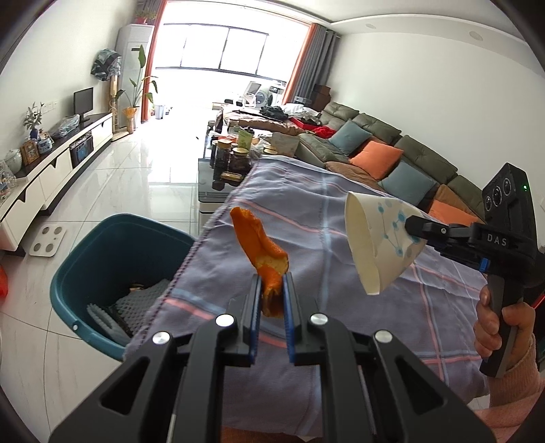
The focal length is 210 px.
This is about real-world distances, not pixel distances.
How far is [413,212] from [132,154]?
7.844 feet

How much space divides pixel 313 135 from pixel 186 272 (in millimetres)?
2349

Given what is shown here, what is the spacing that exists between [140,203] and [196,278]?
55.70 inches

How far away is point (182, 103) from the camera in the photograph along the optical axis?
353.9 centimetres

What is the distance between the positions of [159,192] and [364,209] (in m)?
1.57

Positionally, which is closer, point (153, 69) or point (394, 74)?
point (394, 74)

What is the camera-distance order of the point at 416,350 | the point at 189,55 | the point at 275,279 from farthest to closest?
the point at 189,55
the point at 416,350
the point at 275,279

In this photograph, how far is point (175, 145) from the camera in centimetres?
211.9

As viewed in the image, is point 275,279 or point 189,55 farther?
point 189,55

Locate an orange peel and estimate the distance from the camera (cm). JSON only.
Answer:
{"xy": [261, 245], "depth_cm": 13.6}

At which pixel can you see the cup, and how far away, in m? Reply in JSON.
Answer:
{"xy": [378, 242], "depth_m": 0.158}

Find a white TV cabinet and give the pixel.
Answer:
(51, 170)

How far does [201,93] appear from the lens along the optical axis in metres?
3.60

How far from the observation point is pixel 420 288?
9.09 inches

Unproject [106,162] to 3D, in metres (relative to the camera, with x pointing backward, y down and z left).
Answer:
(-1.529, -0.642, 1.688)

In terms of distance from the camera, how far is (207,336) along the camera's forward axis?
0.222 ft

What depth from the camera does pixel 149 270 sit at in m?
0.30

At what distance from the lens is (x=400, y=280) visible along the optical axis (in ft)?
0.77

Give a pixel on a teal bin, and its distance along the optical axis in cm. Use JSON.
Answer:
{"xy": [102, 269], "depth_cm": 23.9}

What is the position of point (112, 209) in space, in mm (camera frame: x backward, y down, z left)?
(-1122, -118, 1112)

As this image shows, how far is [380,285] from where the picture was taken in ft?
0.51
